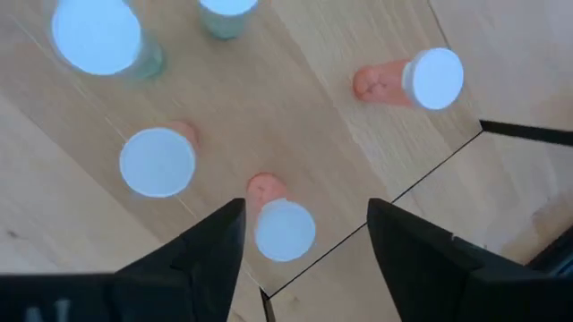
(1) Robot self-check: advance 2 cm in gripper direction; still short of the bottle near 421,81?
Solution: Yes
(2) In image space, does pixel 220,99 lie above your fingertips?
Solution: Yes
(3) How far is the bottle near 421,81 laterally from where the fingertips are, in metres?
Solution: right by 0.048
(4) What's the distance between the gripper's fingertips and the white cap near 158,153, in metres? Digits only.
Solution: 0.060
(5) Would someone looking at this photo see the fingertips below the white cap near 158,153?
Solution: Yes
